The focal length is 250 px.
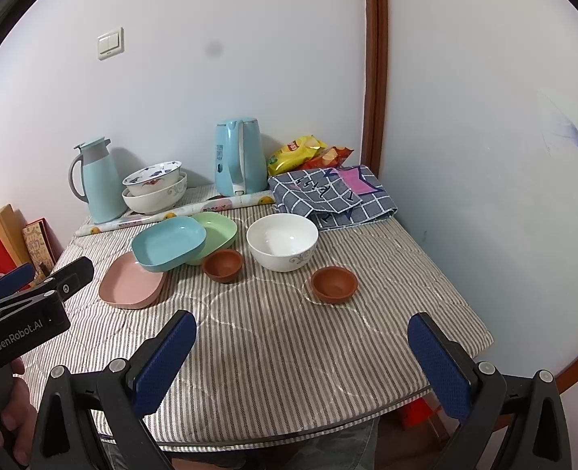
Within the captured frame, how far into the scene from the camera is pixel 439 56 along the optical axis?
15.45 inches

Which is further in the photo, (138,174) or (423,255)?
(138,174)

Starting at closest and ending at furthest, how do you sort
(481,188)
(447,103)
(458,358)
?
(458,358) < (481,188) < (447,103)

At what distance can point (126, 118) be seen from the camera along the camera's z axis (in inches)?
22.74

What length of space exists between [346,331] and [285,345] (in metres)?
0.09

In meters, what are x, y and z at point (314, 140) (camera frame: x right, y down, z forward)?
(0.071, -0.267, 0.668)

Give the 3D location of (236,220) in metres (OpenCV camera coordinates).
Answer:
(-0.124, -0.035, 0.574)

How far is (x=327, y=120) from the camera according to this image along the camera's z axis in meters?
0.74

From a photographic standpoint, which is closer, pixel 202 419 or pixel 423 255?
pixel 202 419

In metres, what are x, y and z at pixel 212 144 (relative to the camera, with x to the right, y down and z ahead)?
(-0.234, -0.275, 0.699)

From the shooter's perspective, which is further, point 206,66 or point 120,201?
point 120,201

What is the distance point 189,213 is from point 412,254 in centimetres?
52.0

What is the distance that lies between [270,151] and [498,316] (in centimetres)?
76.7

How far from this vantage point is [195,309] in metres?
0.37

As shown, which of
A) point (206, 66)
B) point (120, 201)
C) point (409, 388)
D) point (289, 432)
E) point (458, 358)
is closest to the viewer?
point (458, 358)

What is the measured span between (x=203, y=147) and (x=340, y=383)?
2.307ft

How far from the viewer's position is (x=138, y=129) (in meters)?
0.61

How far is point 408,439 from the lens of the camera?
1.982ft

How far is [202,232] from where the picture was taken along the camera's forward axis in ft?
1.45

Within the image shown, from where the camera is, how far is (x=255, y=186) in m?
0.64

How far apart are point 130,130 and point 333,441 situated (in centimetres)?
89.7

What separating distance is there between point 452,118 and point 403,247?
324 millimetres

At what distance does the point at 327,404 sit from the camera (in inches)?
9.67
